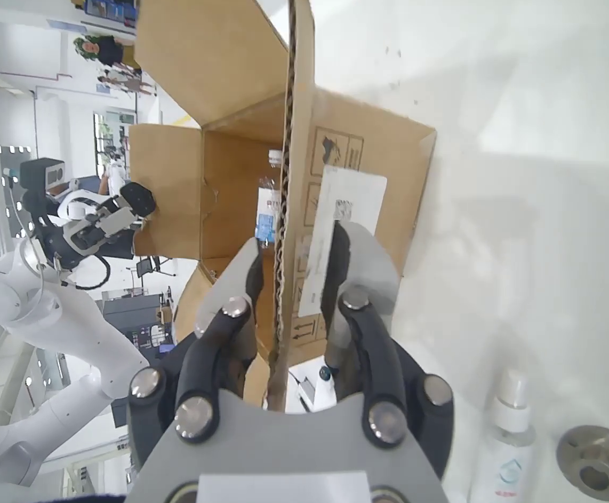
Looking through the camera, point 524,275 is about 20.4 cm away.
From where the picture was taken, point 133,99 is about 522.0 cm away.
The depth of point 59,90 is 459.3 cm.
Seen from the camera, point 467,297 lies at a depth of 24.3 cm.
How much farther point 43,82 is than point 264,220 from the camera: 393.5 cm.
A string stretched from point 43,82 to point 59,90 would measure 27.9 cm.
